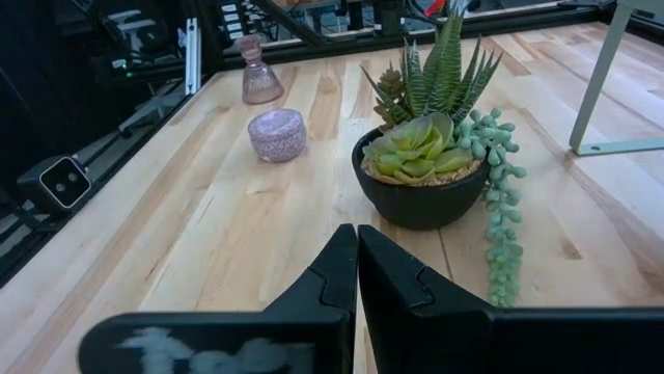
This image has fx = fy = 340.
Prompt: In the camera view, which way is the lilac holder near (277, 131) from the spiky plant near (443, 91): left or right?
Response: left

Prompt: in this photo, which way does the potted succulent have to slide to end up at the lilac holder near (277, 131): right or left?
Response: left

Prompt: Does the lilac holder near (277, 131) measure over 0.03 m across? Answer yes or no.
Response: yes

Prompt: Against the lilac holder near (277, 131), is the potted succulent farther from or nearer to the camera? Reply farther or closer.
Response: closer

